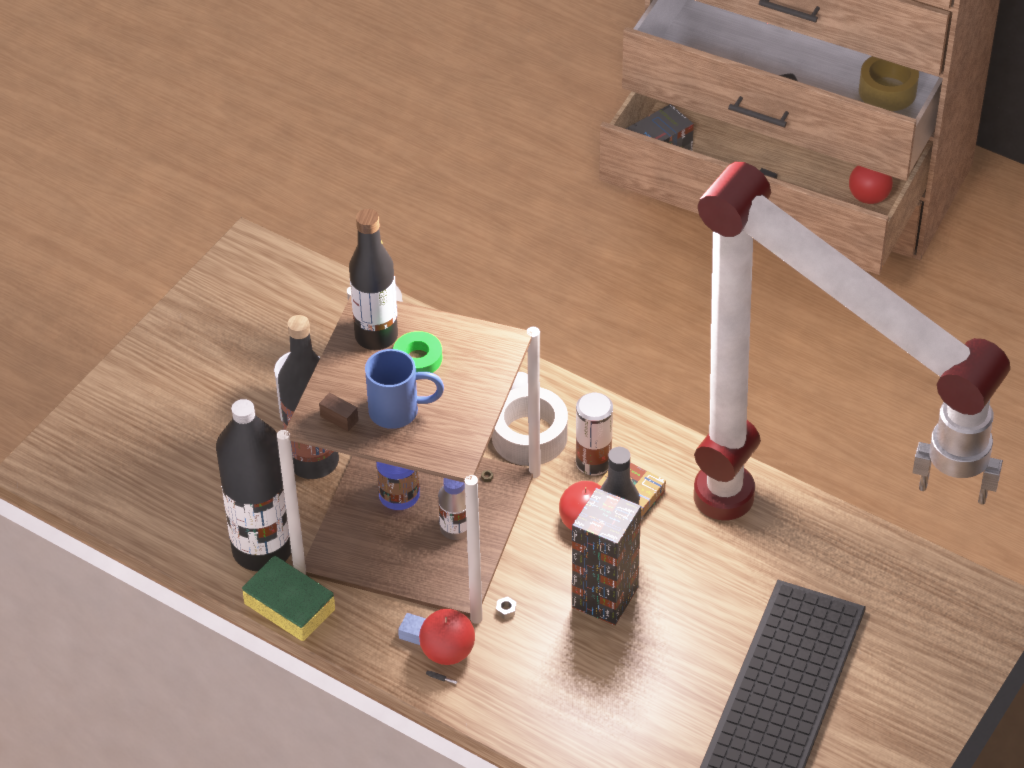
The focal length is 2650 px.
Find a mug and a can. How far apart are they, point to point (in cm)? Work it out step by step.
Mug: pixel (395, 388), depth ≈ 349.0 cm
Can: pixel (593, 433), depth ≈ 381.5 cm
Offset across the image ≈ 27.8 cm
Depth offset = 381.5 - 349.0 = 32.5 cm
Total distance = sqrt(offset across the image^2 + depth offset^2) = sqrt(27.8^2 + 32.5^2) = 42.8 cm
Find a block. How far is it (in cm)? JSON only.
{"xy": [410, 628], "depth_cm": 369.4}
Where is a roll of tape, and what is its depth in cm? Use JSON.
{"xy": [425, 345], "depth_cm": 363.0}
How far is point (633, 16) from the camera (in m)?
5.51
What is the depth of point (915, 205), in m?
4.91
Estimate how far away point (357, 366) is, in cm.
362.4
